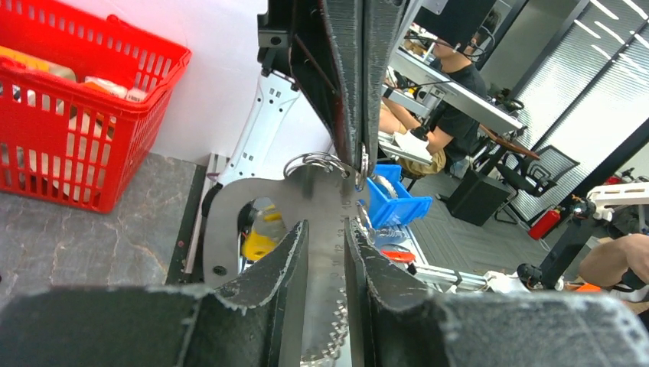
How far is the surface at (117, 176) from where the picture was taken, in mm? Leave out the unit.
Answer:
515
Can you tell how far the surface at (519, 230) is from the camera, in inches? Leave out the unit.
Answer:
145.3
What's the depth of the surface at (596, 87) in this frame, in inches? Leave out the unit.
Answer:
147.5
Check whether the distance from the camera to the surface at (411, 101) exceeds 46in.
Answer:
no
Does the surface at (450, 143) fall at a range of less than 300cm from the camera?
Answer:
yes
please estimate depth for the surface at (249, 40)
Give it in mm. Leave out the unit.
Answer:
693
